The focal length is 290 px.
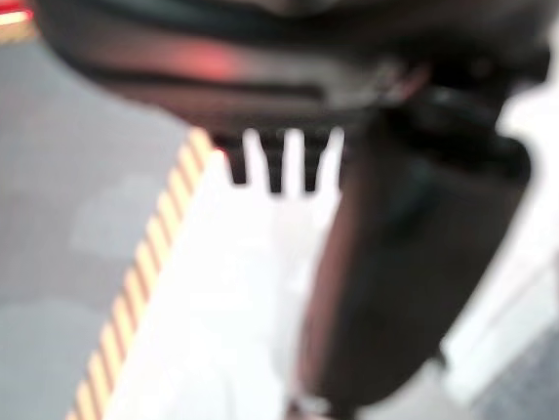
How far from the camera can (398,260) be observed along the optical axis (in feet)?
0.217

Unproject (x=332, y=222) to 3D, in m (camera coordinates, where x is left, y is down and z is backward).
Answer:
(-0.016, 0.004, -0.088)

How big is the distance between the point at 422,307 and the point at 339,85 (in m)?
0.055

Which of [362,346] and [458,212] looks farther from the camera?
[362,346]

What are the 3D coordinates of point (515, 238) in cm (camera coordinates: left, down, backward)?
(-34.8, 4.2, -41.4)

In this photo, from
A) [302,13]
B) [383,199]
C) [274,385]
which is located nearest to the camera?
[302,13]

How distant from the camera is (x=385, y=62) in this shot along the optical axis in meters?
0.049

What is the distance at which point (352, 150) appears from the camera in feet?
0.249

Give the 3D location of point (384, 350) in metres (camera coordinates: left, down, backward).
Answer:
(-0.031, 0.041, -0.084)

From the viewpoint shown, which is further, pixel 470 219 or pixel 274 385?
pixel 274 385

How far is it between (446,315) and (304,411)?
18.1cm

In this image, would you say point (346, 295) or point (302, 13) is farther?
point (346, 295)

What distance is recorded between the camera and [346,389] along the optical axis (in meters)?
0.104

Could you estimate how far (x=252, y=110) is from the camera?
6.6 cm

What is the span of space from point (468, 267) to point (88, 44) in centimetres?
8.3

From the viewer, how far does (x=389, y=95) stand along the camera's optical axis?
2.39 inches

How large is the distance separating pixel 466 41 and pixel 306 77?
0.026 m

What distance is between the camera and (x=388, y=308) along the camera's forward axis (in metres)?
0.074

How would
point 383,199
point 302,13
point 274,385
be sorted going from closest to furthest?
point 302,13, point 383,199, point 274,385

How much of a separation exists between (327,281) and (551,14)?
0.071 meters

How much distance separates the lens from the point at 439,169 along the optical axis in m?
0.056

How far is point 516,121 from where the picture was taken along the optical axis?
18.06 inches

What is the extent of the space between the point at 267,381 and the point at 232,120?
0.477m
